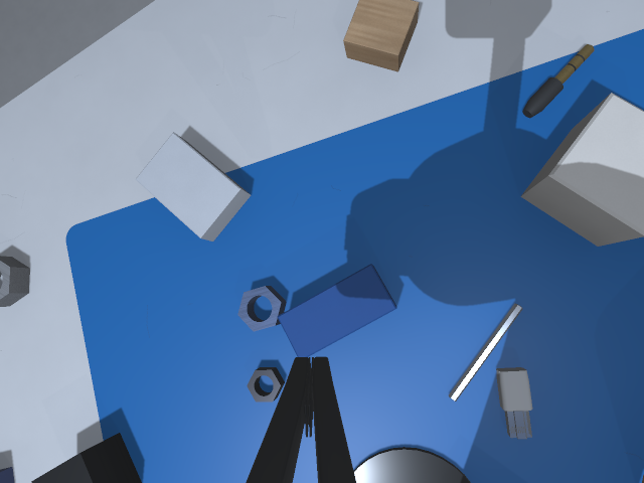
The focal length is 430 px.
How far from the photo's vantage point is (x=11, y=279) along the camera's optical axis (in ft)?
0.99

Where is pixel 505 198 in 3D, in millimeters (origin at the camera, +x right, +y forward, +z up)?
(113, 263, 26)

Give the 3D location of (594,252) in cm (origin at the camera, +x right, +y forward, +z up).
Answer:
(16.0, 25.1, -0.6)

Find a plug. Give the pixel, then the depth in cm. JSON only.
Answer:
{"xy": [515, 400], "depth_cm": 23.9}

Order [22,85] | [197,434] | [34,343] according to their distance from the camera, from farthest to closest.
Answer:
[22,85] > [34,343] > [197,434]

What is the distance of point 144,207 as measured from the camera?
0.30 metres

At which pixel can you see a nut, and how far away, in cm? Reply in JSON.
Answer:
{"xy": [250, 311], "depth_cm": 27.5}

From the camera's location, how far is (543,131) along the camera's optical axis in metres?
0.26

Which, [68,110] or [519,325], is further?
[68,110]

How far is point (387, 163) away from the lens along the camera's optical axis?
27.8 cm

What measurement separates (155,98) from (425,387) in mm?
275

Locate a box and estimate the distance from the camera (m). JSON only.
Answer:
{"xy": [192, 187], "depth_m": 0.278}

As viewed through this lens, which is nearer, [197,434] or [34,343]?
[197,434]

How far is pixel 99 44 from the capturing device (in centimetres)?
32.8

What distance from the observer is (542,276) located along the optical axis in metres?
0.25

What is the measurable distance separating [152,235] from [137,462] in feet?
0.50

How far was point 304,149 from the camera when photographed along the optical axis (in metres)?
0.29

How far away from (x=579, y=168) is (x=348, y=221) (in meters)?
0.13

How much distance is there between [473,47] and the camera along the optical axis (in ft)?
0.91

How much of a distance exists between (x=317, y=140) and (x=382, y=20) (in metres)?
0.08

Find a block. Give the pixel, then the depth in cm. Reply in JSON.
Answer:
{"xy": [337, 312], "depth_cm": 24.5}
